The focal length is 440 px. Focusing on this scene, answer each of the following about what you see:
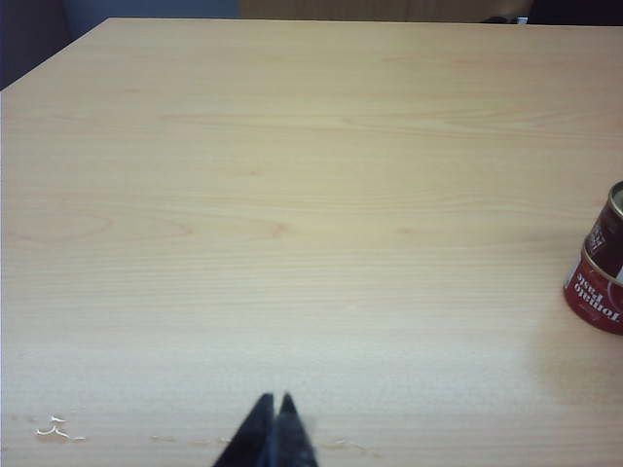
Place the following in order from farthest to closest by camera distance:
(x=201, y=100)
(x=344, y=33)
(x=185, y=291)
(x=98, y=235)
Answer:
(x=344, y=33), (x=201, y=100), (x=98, y=235), (x=185, y=291)

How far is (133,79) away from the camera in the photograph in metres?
0.582

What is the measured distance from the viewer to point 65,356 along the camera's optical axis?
0.244 meters

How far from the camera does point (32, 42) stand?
1571 mm

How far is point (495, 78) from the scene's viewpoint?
58.4cm

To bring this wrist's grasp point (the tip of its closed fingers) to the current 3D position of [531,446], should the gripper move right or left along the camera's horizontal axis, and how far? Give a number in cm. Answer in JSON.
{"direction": "right", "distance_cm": 10.7}

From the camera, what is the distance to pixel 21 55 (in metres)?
1.510

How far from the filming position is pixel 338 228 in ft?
1.095

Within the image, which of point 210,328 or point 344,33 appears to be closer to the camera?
point 210,328

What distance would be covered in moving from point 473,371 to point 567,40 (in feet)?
2.319

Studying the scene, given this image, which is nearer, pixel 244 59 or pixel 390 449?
pixel 390 449

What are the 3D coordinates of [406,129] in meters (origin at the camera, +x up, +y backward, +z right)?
(0.111, -0.467, 0.091)

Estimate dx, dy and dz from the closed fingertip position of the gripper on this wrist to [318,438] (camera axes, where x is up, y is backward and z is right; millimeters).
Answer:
(-58, -113, 9)

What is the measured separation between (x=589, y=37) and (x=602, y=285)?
683 millimetres

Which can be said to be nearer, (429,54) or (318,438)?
(318,438)

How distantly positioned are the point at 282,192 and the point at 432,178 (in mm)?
133

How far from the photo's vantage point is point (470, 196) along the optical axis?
36.7 cm

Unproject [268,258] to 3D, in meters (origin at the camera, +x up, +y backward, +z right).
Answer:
(-0.016, -0.307, -0.036)

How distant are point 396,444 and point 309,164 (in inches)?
10.36

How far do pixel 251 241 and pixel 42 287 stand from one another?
0.136 m

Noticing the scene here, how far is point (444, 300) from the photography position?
27.7cm

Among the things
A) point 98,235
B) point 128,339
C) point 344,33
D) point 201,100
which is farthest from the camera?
point 344,33

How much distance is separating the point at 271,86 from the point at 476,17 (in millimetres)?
1106

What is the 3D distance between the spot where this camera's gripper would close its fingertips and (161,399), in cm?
15.3

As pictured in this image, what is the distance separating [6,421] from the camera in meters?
0.213

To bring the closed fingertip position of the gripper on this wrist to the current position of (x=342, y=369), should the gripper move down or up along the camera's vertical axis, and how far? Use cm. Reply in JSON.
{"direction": "down", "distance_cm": 3.4}

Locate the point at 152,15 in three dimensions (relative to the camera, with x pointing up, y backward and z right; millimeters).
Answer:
(889, -1796, -677)
